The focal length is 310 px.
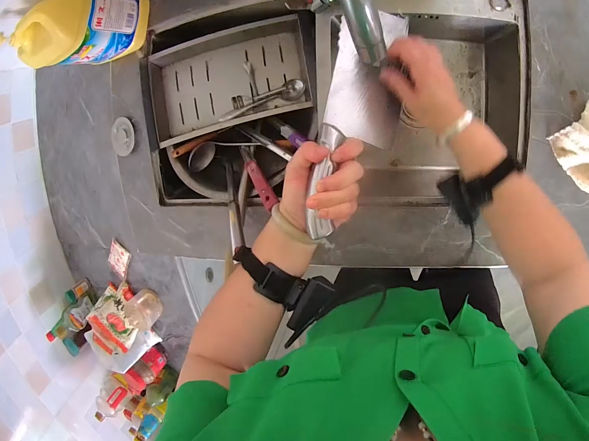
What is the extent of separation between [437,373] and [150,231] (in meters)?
0.676

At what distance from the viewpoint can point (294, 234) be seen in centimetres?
34.8

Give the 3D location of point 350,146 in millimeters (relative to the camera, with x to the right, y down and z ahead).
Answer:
(57, -77, 317)

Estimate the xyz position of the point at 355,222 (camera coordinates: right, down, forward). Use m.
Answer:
(0.104, 0.004, 0.532)

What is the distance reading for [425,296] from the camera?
1.322 ft

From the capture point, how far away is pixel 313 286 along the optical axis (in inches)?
13.67

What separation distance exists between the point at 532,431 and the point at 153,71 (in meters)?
0.775

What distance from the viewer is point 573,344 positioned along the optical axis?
155 mm

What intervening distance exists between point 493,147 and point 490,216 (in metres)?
0.079

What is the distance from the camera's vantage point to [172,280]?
72.4cm

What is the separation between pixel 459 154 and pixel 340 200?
0.483 feet

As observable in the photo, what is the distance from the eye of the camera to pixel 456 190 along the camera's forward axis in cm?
34.8

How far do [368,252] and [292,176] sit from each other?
27.3 cm

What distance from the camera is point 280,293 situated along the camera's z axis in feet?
1.115

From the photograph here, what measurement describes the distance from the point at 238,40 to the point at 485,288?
2.327 ft

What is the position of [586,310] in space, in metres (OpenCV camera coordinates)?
(0.232, 0.079, 0.163)

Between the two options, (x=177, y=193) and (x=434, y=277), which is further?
(x=177, y=193)

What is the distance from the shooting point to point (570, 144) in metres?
0.332

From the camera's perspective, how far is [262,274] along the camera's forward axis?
0.339m
